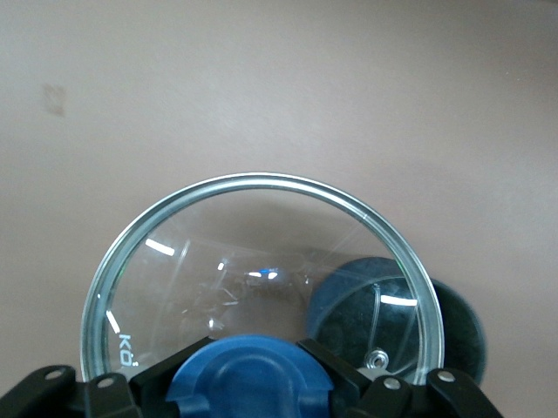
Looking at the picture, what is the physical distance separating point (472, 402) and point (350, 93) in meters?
0.324

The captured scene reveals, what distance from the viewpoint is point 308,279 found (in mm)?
315

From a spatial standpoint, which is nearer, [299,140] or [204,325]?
[204,325]

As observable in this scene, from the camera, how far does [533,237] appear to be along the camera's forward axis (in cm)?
38.5

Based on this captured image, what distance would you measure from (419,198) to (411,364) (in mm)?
244

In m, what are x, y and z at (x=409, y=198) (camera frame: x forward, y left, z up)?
(0.376, -0.142, 0.016)

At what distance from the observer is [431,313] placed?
0.526 feet

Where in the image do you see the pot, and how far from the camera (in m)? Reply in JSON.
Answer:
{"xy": [453, 331], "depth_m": 0.344}

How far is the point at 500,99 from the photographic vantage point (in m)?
0.364

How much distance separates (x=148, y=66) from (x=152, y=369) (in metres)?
0.329

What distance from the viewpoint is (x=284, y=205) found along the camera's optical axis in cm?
34.7

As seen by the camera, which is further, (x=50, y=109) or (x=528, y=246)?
(x=528, y=246)

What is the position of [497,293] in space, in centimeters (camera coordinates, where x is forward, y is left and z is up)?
(39.3, -25.3, -9.5)

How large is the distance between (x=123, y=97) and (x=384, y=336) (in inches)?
13.40

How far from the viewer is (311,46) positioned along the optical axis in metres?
0.353

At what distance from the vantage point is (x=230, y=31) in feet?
1.146

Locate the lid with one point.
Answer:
(262, 252)

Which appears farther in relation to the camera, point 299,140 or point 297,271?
point 299,140

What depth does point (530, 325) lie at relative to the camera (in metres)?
0.399
